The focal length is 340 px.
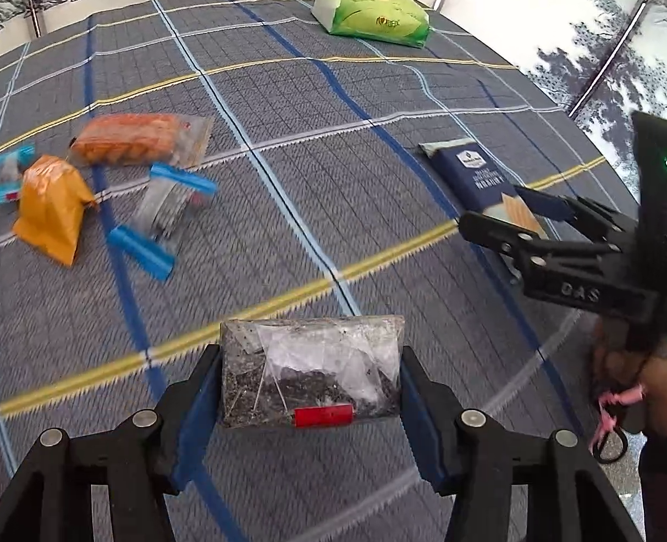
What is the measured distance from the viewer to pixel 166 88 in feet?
0.75

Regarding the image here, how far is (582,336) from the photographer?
20.9cm

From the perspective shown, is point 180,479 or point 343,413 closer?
point 180,479

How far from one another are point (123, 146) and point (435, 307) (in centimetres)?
21.3

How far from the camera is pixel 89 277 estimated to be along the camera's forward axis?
147 millimetres

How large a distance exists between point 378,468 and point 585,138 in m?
0.56

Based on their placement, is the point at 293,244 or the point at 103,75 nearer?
the point at 293,244

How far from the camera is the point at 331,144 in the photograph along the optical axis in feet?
0.76

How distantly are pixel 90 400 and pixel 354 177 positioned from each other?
204 mm

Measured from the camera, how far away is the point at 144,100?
0.22 m

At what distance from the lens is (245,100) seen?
0.24m

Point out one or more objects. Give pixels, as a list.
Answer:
- clear seed bag (310,370)

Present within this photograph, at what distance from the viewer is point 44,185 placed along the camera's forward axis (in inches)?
5.02

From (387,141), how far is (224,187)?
0.13 metres

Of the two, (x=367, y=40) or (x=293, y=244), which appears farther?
(x=367, y=40)

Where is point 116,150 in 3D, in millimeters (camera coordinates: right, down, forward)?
(-134, -76, 171)

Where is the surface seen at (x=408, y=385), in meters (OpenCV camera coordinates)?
(0.022, 0.033, 0.092)

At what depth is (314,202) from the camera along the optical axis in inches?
7.97
